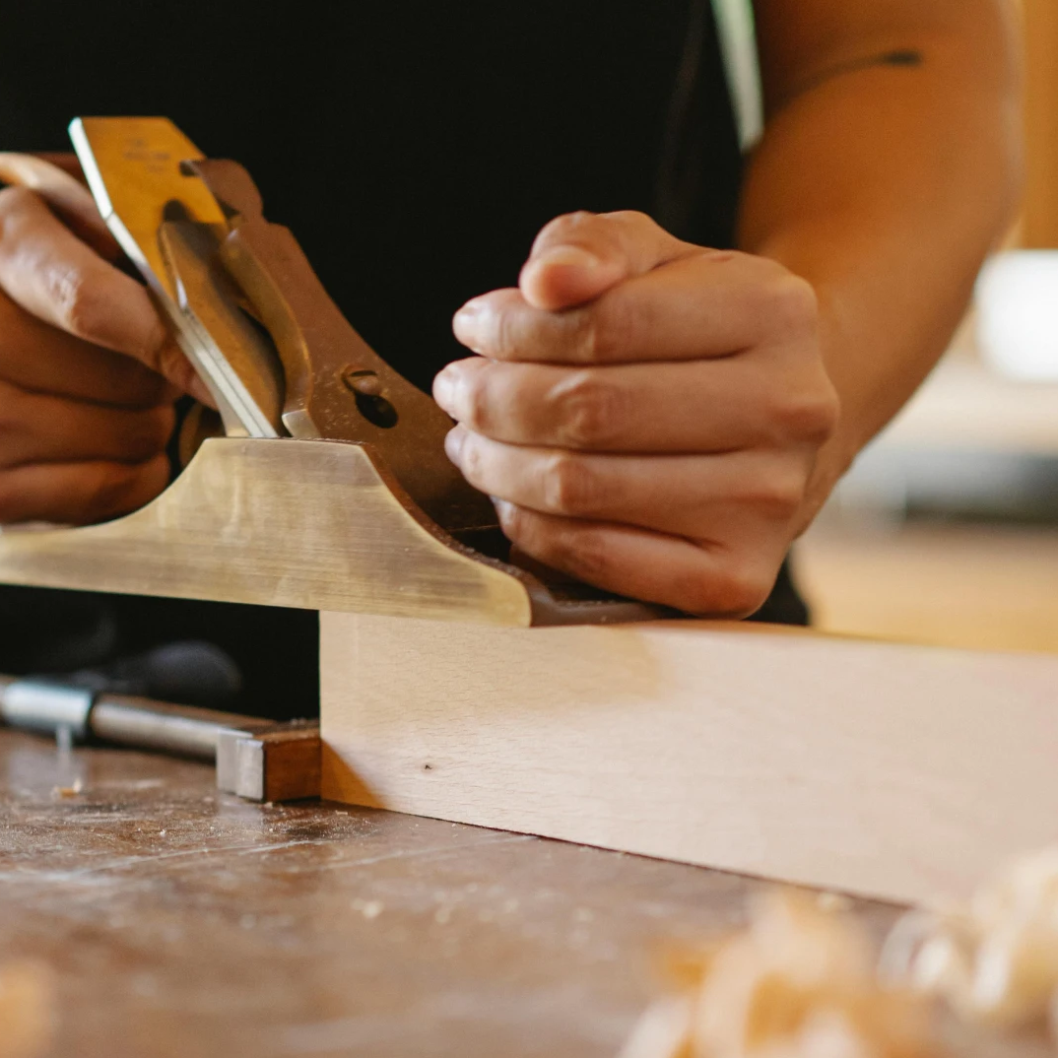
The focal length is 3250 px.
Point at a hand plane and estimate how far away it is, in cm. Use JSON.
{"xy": [285, 437], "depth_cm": 86.9}
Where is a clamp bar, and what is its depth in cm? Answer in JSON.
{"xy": [90, 717], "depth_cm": 92.9}
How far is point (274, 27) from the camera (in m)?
1.015
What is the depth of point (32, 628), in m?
1.055
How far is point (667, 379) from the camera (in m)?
0.818
